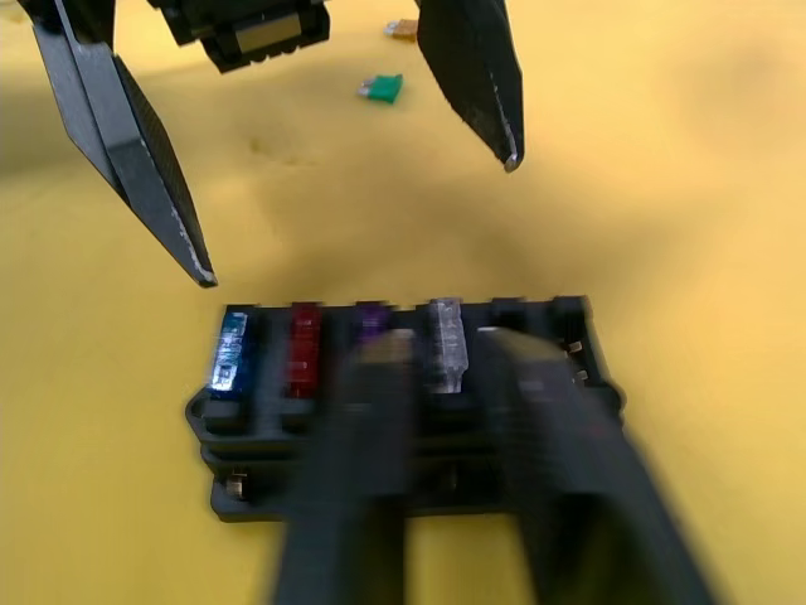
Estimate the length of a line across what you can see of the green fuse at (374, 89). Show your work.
Physical size ~ 1.7 cm
Endpoints: (359, 89), (401, 89)
Size in pixels = 401 - 359 = 42 px
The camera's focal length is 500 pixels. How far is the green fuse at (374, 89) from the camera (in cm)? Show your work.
Depth = focal length * physical size / size in pixels = 500 * 1.7 / 42 = 20.2 cm
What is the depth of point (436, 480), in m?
0.10
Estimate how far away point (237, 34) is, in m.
0.13
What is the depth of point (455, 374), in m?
0.11
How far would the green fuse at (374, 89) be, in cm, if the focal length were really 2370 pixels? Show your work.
Depth = focal length * physical size / size in pixels = 2370 * 1.7 / 42 = 95.9 cm
